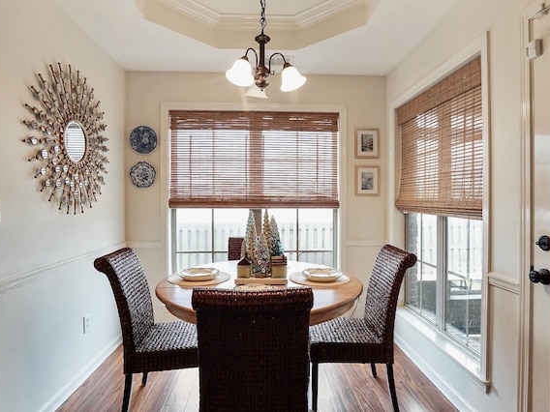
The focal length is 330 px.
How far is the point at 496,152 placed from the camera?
69.1 inches

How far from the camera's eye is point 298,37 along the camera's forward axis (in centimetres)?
265

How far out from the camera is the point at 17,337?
5.83 feet

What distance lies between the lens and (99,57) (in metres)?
2.66

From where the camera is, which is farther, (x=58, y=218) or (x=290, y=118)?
(x=290, y=118)

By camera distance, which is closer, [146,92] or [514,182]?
[514,182]

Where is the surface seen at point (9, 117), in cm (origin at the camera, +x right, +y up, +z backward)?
(-137, 46, -172)

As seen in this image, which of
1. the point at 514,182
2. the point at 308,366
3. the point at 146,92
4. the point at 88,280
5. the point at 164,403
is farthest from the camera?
the point at 146,92

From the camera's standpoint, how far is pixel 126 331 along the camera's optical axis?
1736 millimetres

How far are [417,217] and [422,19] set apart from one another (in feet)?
5.03

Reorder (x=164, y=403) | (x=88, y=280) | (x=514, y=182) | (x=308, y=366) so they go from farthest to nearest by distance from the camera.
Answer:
(x=88, y=280), (x=164, y=403), (x=514, y=182), (x=308, y=366)

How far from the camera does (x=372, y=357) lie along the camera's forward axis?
1.82 meters

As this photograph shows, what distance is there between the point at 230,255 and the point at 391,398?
1564 mm

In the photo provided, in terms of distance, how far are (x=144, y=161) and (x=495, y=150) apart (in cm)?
278

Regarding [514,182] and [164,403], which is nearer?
[514,182]

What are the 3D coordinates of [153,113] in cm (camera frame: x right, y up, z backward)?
(-115, 88, -315)

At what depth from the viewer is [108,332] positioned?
2858 mm

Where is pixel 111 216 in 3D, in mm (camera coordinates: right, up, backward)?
(-1407, -87, -2873)

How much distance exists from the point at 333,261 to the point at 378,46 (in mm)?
2002

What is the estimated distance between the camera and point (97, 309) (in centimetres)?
265

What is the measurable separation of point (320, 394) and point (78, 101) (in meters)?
2.60

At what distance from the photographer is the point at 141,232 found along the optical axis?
3176mm

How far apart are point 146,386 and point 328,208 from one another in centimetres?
211
